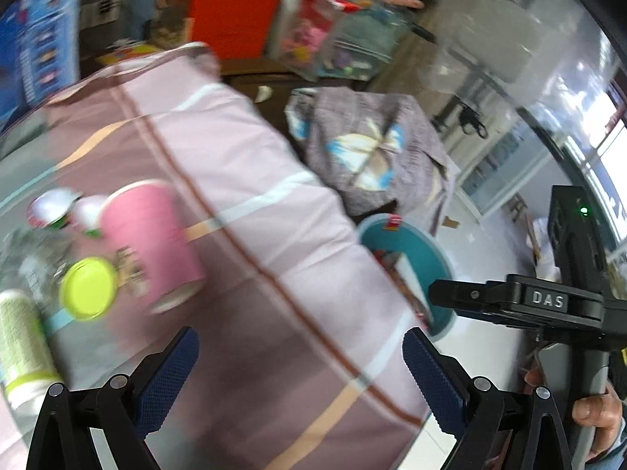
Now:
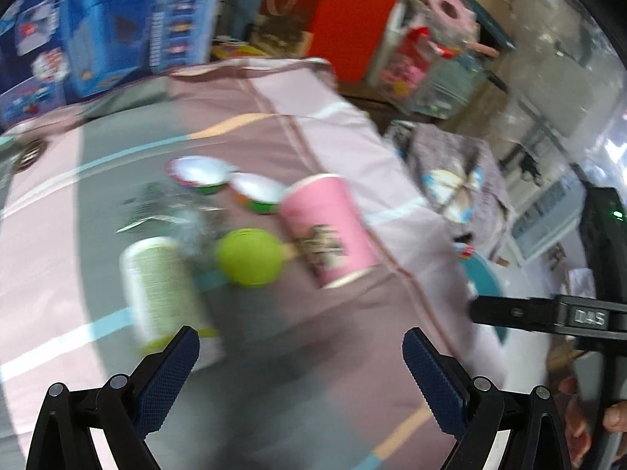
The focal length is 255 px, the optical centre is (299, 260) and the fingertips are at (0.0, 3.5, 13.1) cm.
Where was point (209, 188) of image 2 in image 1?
[58, 223]
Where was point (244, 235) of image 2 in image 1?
[80, 268]
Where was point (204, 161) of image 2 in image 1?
[58, 194]
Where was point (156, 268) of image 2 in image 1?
[2, 322]
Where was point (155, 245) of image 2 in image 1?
[2, 300]
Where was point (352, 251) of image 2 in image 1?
[154, 273]
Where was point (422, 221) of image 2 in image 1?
[303, 202]
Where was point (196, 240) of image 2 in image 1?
[38, 284]
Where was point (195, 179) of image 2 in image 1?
[46, 217]
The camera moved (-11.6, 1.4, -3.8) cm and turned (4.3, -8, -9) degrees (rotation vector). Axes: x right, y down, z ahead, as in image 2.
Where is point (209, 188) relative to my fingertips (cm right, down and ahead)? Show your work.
In image 1: (58, 223)
Lens distortion: too large to triangulate
Estimated depth ≈ 23.3 cm
Right of the camera ≈ -8.8 cm
Down from the camera ≈ -7.1 cm
From the fingertips = (right, down, depth) − fingertips = (-8.8, -7.1, 23.3) − (0.0, 3.5, 13.1) = (-8.8, -10.6, 10.2) cm
Is that point where the fingertips would close? no
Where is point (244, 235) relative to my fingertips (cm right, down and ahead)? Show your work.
In image 1: (80, 268)
Lens distortion: too large to triangulate
Estimated depth ≈ 22.4 cm
Right of the camera = (x − centre x) × depth ÷ focal length = (244 − 299) × 22.4 ÷ 255 = -4.8 cm
Down from the camera = (y − centre y) × depth ÷ focal length = (235 − 260) × 22.4 ÷ 255 = -2.2 cm
From the fingertips = (right, down, depth) − fingertips = (-4.8, -2.2, 22.4) − (0.0, 3.5, 13.1) = (-4.8, -5.7, 9.3) cm
Is that point where the fingertips would close? no
